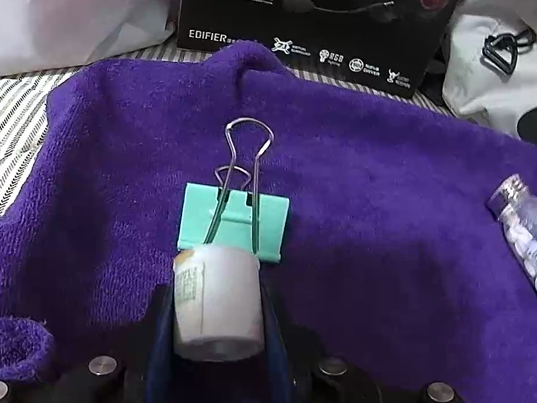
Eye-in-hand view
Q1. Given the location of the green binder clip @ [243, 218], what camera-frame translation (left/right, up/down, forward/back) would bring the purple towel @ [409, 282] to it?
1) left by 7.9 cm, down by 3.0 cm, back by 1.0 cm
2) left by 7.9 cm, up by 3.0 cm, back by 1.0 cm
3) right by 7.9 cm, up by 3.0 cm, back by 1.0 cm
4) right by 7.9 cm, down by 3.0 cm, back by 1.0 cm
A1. 2) left by 7.9 cm, up by 3.0 cm, back by 1.0 cm

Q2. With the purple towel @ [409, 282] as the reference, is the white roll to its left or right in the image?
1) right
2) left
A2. 2) left

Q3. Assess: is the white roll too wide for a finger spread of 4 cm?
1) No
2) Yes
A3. 1) No

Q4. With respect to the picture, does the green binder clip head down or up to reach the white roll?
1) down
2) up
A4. 1) down

